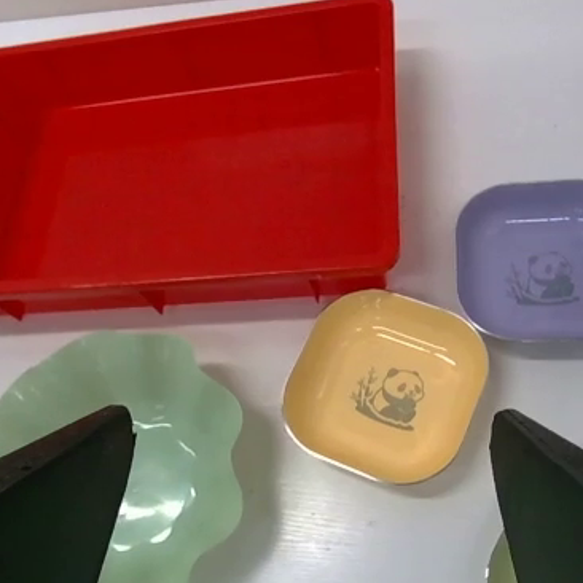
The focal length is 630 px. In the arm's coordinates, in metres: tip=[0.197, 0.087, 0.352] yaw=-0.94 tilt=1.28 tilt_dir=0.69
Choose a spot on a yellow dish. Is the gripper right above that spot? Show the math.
Yellow dish: at (391, 370)
Where the gripper would land: (420, 549)
Error right in the picture: about -0.017 m
Error up in the picture: about 0.140 m
Picture right, in the arm's axes = (cos(yaw), sin(yaw)) = (cos(-0.94), sin(-0.94)) = (0.590, -0.808)
Picture up, in the arm's axes = (-sin(yaw), cos(yaw)) = (0.808, 0.590)
Move = error right * picture right + error up * picture up = -0.017 * (0.590, -0.808) + 0.140 * (0.808, 0.590) = (0.103, 0.096) m
Target = tip + move = (0.197, 0.087) + (0.103, 0.096) = (0.300, 0.183) m
Length of the move = sqrt(0.103^2 + 0.096^2) = 0.141 m
Lined up (within 0.02 m)? 0.141 >= 0.02, so no
